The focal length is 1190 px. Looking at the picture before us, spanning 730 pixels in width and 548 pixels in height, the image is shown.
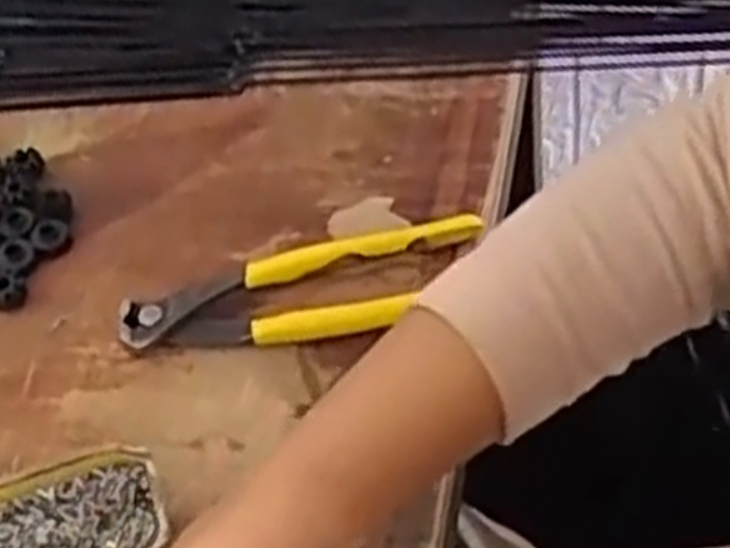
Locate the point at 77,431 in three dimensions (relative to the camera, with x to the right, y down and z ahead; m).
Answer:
(-0.122, 0.067, 0.500)

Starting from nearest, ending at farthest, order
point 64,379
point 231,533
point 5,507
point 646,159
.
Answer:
point 231,533 → point 646,159 → point 5,507 → point 64,379

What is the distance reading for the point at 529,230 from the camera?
1.286ft

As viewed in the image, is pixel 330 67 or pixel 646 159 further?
pixel 330 67

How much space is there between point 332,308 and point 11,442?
150 mm

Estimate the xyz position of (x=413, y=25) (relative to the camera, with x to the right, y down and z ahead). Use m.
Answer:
(0.025, -0.128, 0.617)

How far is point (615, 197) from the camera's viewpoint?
1.282 feet

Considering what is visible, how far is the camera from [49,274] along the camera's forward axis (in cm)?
55.7

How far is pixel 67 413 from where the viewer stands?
1.672 feet

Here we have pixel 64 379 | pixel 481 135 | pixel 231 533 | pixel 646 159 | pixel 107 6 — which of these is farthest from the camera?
pixel 107 6

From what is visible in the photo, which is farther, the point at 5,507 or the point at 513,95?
the point at 513,95

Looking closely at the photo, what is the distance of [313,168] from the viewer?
573 mm

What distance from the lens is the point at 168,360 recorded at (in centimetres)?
51.6

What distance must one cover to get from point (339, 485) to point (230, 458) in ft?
0.45

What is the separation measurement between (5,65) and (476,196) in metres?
0.28

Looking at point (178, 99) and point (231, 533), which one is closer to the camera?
point (231, 533)

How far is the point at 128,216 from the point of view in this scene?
1.884 ft

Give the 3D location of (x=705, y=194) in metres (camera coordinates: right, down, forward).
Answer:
(0.108, -0.025, 0.385)

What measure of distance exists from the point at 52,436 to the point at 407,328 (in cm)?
20.2

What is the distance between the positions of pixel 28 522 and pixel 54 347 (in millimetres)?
91

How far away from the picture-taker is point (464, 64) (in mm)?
606

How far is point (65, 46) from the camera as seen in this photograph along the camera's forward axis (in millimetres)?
647

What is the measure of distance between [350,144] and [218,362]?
0.443ft
